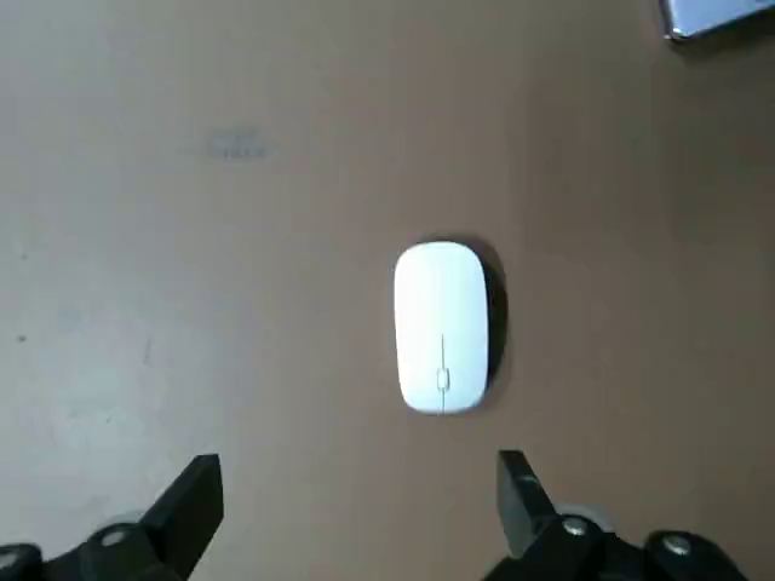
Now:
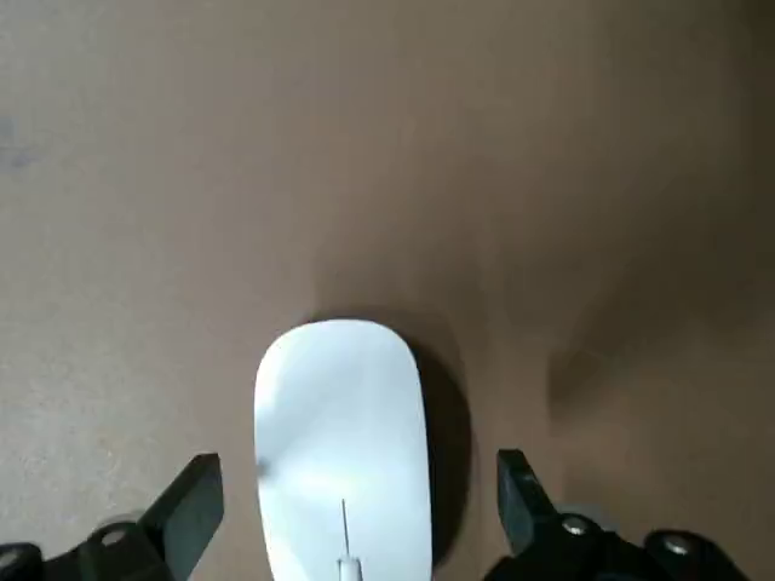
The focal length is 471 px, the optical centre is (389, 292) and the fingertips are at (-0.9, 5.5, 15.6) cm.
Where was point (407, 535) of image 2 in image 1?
[475, 359]
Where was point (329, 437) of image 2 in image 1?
[433, 305]
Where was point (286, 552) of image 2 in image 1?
[408, 369]
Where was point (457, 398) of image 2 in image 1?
[501, 291]
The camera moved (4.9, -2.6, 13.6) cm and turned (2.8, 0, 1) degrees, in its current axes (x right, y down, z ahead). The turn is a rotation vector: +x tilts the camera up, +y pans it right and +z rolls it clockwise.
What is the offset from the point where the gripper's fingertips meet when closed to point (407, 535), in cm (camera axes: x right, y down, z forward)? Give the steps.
In image 1: (475, 359)
Lens distortion: small
Corrected for the turn = (475, 359) rotated by (-2.8, 0, -1) degrees = (477, 381)
Disparity in y = 381 - 535 = -154 px
Pixels from centre = 381 - 292 = 89 px
Depth = (focal length * move down - pixels from centre * move ahead) / disparity = (471 * (-2.6) - 89 * 13.6) / (-154) = (-1224.6 - 1210.4) / (-154) = -2435 / (-154) = 15.8 cm
Right of the camera = (x - centre x) * depth / focal length = (407 - 389) * 15.8 / 471 = 0.6 cm
Down from the camera = (y - centre y) * depth / focal length = (535 - 292) * 15.8 / 471 = 8.2 cm
From the fingertips = (right, down, depth) - fingertips = (0.6, 8.2, 15.8) - (-0.9, 5.5, 15.6) = (1.5, 2.7, 0.2) cm
Would closing now pinch that exact spot? no
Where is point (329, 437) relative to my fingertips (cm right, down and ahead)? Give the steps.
In image 1: (433, 305)
Lens distortion: small
Corrected for the turn = (433, 305) rotated by (-2.8, 0, -1) degrees = (434, 327)
Disparity in y = 327 - 437 = -110 px
Pixels from centre = 327 - 292 = 35 px
Depth = (focal length * move down - pixels from centre * move ahead) / disparity = (471 * (-2.6) - 35 * 13.6) / (-110) = (-1224.6 - 476) / (-110) = -1700.6 / (-110) = 15.5 cm
Right of the camera = (x - centre x) * depth / focal length = (329 - 389) * 15.5 / 471 = -2.0 cm
Down from the camera = (y - centre y) * depth / focal length = (437 - 292) * 15.5 / 471 = 4.8 cm
From the fingertips = (right, down, depth) - fingertips = (-2.0, 4.8, 15.5) - (-0.9, 5.5, 15.6) = (-1.1, -0.7, -0.1) cm
Would closing now pinch that exact spot? yes
